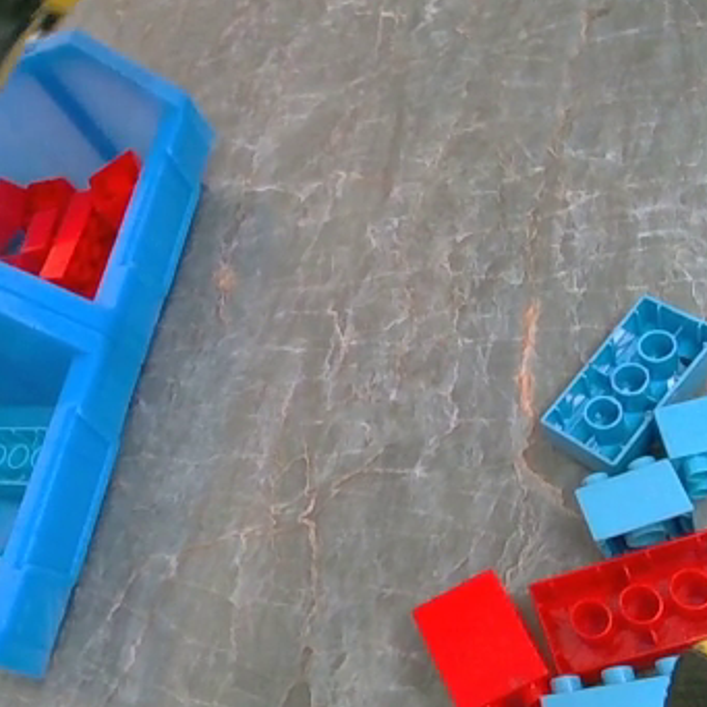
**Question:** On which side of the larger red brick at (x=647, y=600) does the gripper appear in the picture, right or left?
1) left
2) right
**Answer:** 1) left

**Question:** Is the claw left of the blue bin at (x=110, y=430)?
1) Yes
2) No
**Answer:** 2) No

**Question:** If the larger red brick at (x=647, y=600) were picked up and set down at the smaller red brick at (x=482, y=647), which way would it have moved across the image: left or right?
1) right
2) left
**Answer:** 2) left

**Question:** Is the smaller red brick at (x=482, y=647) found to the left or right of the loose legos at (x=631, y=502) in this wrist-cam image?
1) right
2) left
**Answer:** 2) left

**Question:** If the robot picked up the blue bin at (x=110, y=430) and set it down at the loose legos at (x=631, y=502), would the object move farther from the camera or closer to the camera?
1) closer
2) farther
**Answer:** 1) closer

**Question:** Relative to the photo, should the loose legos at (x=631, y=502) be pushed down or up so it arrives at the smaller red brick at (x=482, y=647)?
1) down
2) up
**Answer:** 1) down

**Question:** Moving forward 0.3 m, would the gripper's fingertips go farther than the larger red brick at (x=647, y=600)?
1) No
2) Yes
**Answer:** 2) Yes

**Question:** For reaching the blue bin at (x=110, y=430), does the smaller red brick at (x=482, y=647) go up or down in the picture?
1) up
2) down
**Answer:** 1) up

